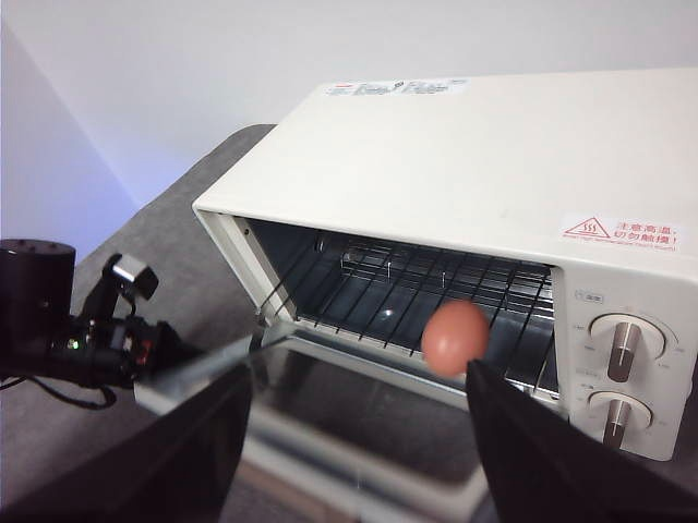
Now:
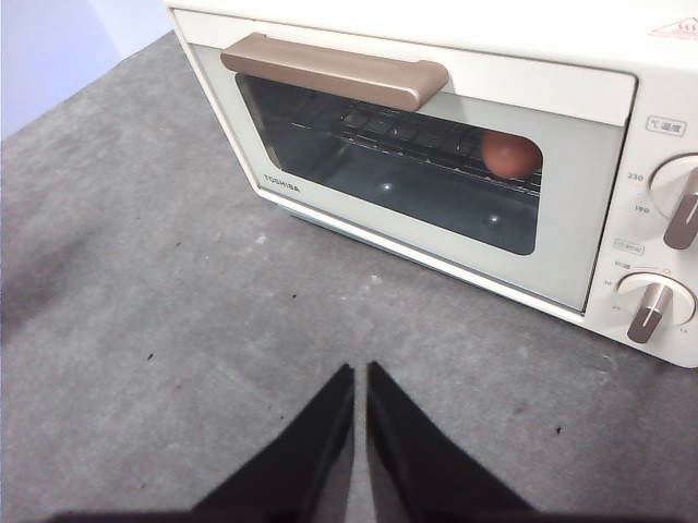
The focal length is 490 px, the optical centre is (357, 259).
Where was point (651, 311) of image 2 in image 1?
[615, 424]
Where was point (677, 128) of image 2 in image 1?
[597, 298]
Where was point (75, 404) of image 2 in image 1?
out of view
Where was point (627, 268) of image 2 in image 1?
[591, 388]
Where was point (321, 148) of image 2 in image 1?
[326, 286]
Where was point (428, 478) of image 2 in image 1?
on the gripper
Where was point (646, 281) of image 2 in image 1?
[608, 398]
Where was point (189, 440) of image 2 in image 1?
out of view
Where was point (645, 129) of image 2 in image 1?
[575, 298]
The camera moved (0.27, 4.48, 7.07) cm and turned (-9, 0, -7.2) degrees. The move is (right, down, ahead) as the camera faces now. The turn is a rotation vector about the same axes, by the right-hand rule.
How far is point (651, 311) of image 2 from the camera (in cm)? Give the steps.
Match in image 1: (615, 424)
Lens distortion: small
With the camera's turn undone = (615, 424) rotated by (9, 0, 7.2) degrees = (587, 371)
Disparity in x = 587 - 651 = -64 px
Pixels from centre = 587 - 357 = 230 px
Depth = (focal length × move right - pixels from centre × move ahead) / disparity = (490 × 0.27 - 230 × 7.07) / (-64) = (132.3 - 1626.1) / (-64) = -1493.8 / (-64) = 23.3 cm
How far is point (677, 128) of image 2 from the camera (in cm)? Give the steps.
Match in image 1: (597, 298)
Lens distortion: small
With the camera's turn undone = (597, 298) rotated by (9, 0, 7.2) degrees = (594, 251)
Disparity in y = 251 - 128 = 123 px
Pixels from centre = 251 - 259 = -8 px
Depth = (focal length × move down - pixels from centre × move ahead) / disparity = (490 × 4.48 - (-8) × 7.07) / 123 = (2195.2 - (-56.56)) / 123 = 2251.76 / 123 = 18.3 cm
